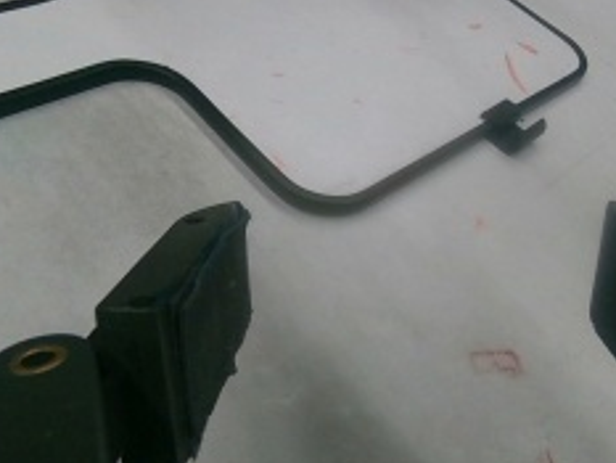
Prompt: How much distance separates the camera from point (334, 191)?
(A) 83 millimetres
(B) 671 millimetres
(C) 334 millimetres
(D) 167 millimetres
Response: (D)

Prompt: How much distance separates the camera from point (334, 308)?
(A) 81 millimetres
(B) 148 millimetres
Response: (B)

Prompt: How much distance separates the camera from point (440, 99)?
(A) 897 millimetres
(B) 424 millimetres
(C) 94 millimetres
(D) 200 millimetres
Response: (D)

